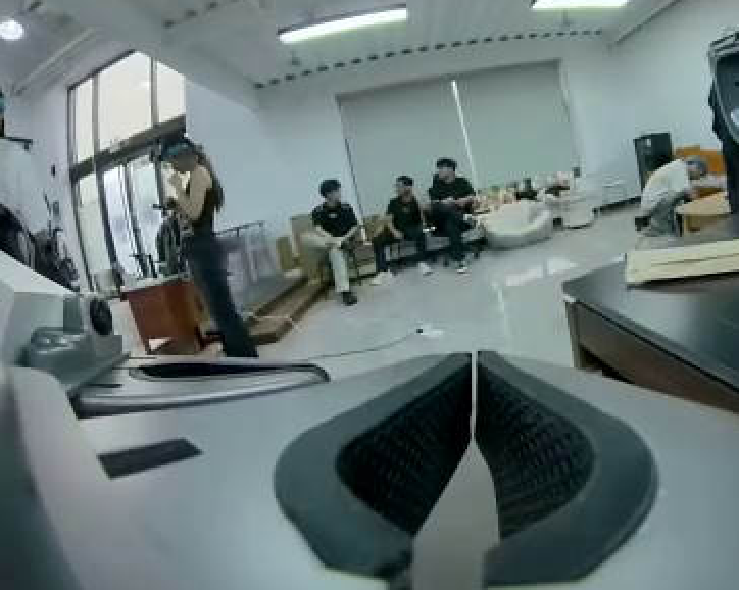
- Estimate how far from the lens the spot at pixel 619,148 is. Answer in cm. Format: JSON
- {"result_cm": 316.6}
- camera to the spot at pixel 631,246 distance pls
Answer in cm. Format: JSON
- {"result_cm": 212.7}
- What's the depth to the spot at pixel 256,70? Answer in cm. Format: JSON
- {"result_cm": 330.5}
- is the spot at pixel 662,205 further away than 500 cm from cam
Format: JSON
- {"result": false}
